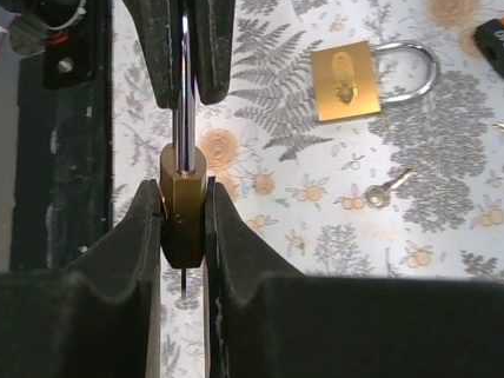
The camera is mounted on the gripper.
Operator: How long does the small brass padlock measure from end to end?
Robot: 10.1 cm
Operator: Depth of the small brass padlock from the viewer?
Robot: 38.8 cm
